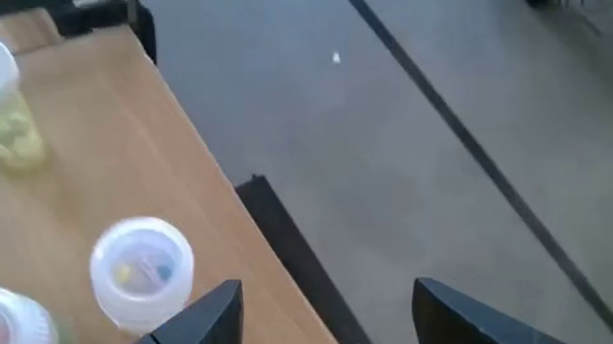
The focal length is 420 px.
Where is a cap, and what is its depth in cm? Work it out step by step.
Pixel: (143, 255)
Edge pixels: (98, 301), (186, 240)
Span in pixels = √((186 - 98)² + (301 - 240)²) = 107 px
Physical span ≈ 3.3 cm
Distance = focal length · physical span / span in pixels = 420 · 3.3 / 107 = 13.0 cm
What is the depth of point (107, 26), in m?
0.222
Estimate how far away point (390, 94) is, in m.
1.663
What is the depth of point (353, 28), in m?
1.734
